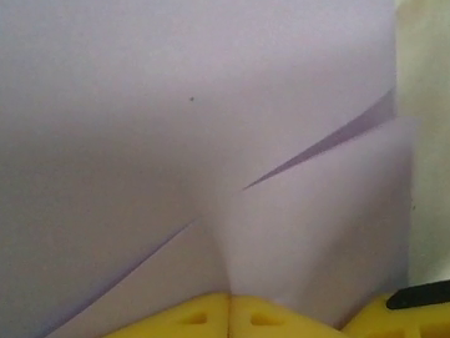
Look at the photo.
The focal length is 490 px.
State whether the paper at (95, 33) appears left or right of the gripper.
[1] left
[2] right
1
